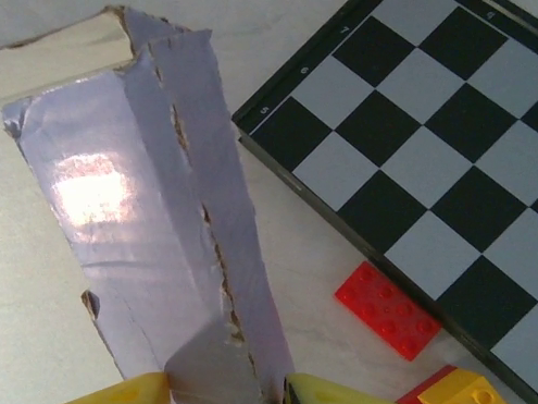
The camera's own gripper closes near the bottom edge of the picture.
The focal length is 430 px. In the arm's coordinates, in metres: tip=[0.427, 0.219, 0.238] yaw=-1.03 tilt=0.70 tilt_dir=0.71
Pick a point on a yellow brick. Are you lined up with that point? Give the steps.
Yellow brick: pixel (463, 402)
Going straight down, the gripper lands at: (225, 395)
Error right in the picture ≈ 0.105 m
Error up in the picture ≈ -0.025 m
Picture right, in the arm's axes = (cos(yaw), sin(yaw)) = (cos(-1.03), sin(-1.03)) = (0.515, -0.857)
Picture up, in the arm's axes = (-sin(yaw), cos(yaw)) = (0.857, 0.515)
Move = error right × picture right + error up × picture up = 0.105 × (0.515, -0.857) + (-0.025) × (0.857, 0.515) = (0.033, -0.103) m
New position = tip + move = (0.427, 0.219) + (0.033, -0.103) = (0.460, 0.116) m
Distance to move = √(0.033² + (-0.103)²) = 0.108 m
Lined up (within 0.02 m)? 0.108 ≥ 0.02, so no
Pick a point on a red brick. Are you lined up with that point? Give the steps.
Red brick: pixel (387, 309)
Going straight down, the gripper lands at: (225, 395)
Error right in the picture ≈ 0.078 m
Error up in the picture ≈ 0.028 m
Picture right, in the arm's axes = (cos(yaw), sin(yaw)) = (cos(-1.03), sin(-1.03)) = (0.515, -0.857)
Picture up, in the arm's axes = (-sin(yaw), cos(yaw)) = (0.857, 0.515)
Move = error right × picture right + error up × picture up = 0.078 × (0.515, -0.857) + 0.028 × (0.857, 0.515) = (0.064, -0.052) m
New position = tip + move = (0.427, 0.219) + (0.064, -0.052) = (0.491, 0.167) m
Distance to move = √(0.064² + (-0.052)²) = 0.082 m
Lined up (within 0.02 m)? 0.082 ≥ 0.02, so no
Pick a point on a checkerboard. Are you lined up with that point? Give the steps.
Checkerboard: pixel (420, 135)
Going straight down, the gripper lands at: (225, 395)
Error right in the picture ≈ 0.104 m
Error up in the picture ≈ 0.136 m
Picture right, in the arm's axes = (cos(yaw), sin(yaw)) = (cos(-1.03), sin(-1.03)) = (0.515, -0.857)
Picture up, in the arm's axes = (-sin(yaw), cos(yaw)) = (0.857, 0.515)
Move = error right × picture right + error up × picture up = 0.104 × (0.515, -0.857) + 0.136 × (0.857, 0.515) = (0.170, -0.019) m
New position = tip + move = (0.427, 0.219) + (0.170, -0.019) = (0.597, 0.200) m
Distance to move = √(0.170² + (-0.019)²) = 0.171 m
Lined up (within 0.02 m)? 0.171 ≥ 0.02, so no
